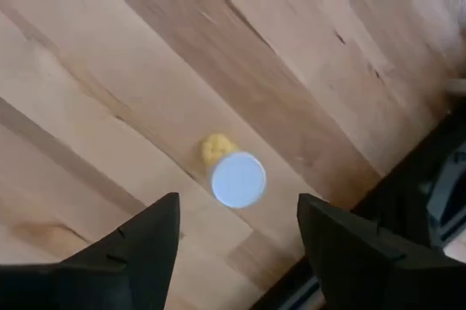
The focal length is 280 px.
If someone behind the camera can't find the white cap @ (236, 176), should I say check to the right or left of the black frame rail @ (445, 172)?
left

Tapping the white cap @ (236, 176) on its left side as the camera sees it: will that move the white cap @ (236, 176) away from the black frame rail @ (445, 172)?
no

